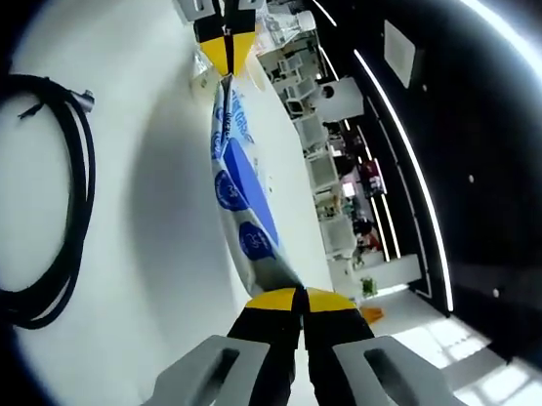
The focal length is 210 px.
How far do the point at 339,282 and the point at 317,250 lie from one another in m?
2.57

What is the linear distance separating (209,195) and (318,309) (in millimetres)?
186

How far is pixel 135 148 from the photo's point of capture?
0.14m

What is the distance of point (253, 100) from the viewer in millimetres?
482

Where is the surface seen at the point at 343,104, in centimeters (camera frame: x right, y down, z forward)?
(166.1, -233.0, 428.5)

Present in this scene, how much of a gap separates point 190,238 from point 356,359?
176 millimetres

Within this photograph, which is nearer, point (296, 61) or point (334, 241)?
point (334, 241)

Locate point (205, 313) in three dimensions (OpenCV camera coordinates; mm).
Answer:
(-65, 105, 171)

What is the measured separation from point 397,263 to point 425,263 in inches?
28.47

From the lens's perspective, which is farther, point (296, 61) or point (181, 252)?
point (296, 61)

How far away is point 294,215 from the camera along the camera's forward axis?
0.57 m

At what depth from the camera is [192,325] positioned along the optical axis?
15.0cm

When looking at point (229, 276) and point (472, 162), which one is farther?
point (472, 162)

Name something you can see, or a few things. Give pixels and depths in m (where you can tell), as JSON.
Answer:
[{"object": "cable", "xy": [78, 203]}, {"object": "packet", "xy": [243, 212], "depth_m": 0.125}]

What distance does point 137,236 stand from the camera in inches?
5.15

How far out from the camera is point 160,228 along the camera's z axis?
0.15 metres

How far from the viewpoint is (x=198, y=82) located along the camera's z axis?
22.9 cm

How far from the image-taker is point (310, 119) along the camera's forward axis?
342.3cm
